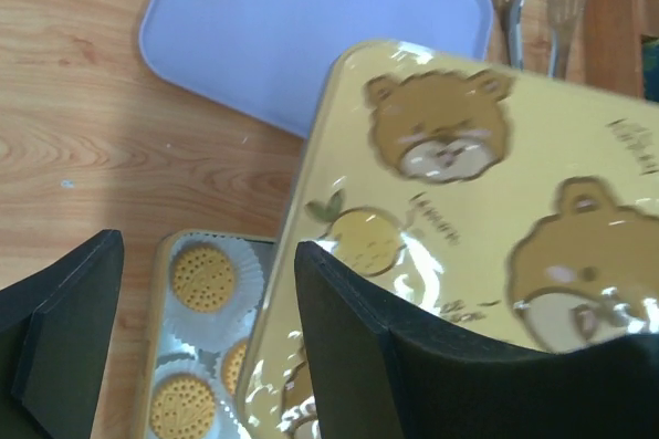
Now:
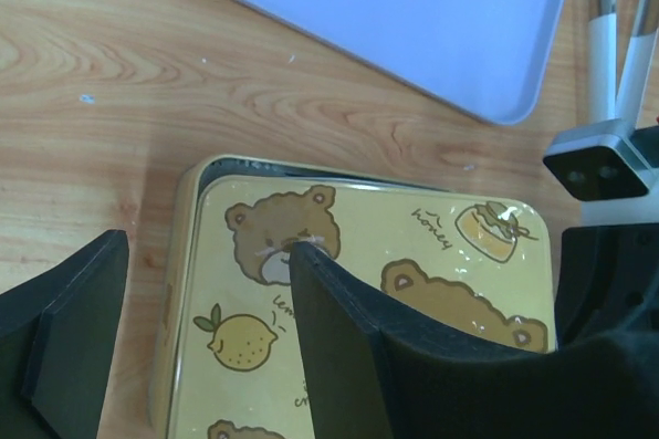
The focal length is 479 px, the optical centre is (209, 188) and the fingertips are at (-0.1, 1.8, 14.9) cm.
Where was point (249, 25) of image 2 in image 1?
[206, 114]
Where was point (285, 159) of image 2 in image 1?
[243, 231]
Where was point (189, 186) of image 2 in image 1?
[164, 254]
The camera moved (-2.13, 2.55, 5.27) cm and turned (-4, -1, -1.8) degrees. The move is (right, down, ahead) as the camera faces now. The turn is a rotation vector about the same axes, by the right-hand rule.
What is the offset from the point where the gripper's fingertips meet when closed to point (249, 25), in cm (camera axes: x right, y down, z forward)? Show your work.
Same point in image 1: (206, 114)
Lens distortion: small
Without the rotation = (206, 114) rotated by (4, 1, 1.8) degrees = (217, 79)
Shift in y = 79 − 25 = 54 px
Pixels from centre = 79 − 188 = -109 px
Depth = (focal length × move down − pixels from centre × move ahead) ÷ shift = (479 × 2.55 − (-109) × 5.27) ÷ 54 = (1221.45 − (-574.43)) ÷ 54 = 1795.88 ÷ 54 = 33.3 cm
Right of the camera = (x − centre x) × depth ÷ focal length = (249 − 209) × 33.3 ÷ 479 = 2.8 cm
Down from the camera = (y − centre y) × depth ÷ focal length = (25 − 188) × 33.3 ÷ 479 = -11.3 cm
From the fingertips = (right, down, depth) − fingertips = (2.8, -11.3, 33.3) − (-0.1, 1.8, 14.9) = (2.9, -13.1, 18.4) cm
Between the fingers? no
